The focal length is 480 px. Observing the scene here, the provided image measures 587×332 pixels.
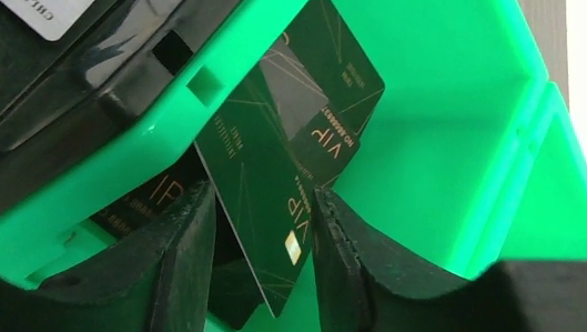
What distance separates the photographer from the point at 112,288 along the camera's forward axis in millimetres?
73

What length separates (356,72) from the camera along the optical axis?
22.6 cm

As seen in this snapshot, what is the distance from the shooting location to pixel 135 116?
0.090m

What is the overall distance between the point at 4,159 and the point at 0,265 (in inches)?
1.23

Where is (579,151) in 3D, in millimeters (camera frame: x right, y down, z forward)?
(130, -7, 225)

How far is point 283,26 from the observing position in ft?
0.364

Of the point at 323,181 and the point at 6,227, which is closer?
the point at 6,227

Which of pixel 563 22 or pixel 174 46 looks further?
pixel 563 22

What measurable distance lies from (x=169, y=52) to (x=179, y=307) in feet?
0.167

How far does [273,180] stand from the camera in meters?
0.173

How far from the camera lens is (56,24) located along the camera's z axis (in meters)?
0.138

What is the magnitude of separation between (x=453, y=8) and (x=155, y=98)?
13.7 cm

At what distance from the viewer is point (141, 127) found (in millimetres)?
90

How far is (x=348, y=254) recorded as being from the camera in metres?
0.093

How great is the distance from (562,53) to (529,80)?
0.244 metres

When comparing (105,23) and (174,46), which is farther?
(105,23)

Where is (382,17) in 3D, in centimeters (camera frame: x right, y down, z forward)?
(3.8, -6.5, 20.8)
